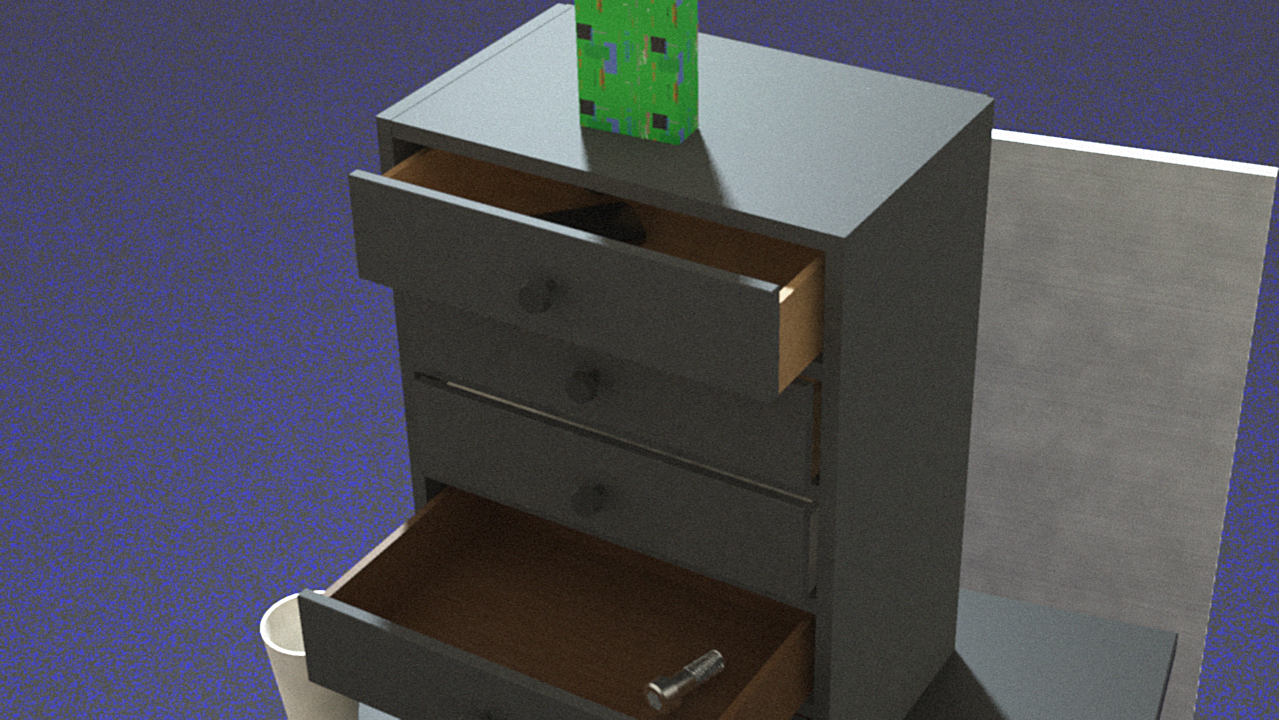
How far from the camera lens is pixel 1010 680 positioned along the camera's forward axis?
1975 millimetres

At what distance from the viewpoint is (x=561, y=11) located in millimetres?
1887

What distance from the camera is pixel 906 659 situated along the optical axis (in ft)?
6.221

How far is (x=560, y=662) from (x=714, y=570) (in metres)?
0.178

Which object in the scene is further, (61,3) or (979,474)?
(61,3)

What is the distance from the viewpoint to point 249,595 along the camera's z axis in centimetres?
360.3

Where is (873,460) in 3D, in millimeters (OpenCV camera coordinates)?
(189, 81, 1687)

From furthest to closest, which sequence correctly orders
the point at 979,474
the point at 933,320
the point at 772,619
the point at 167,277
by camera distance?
the point at 167,277, the point at 979,474, the point at 772,619, the point at 933,320

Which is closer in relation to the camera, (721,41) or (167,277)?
(721,41)

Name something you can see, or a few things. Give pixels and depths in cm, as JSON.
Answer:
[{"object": "bolt", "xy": [680, 683], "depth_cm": 174.9}]

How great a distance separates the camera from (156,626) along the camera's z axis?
139.25 inches

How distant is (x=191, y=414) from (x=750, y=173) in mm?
2679

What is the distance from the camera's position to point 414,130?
1.694 metres

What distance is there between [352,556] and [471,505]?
1.798m

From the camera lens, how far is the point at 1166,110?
16.914 feet

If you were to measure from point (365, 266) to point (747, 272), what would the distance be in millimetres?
311

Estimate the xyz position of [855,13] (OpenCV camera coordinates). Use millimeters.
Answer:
(593, -949, 5722)

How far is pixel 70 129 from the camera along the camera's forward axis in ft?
17.098
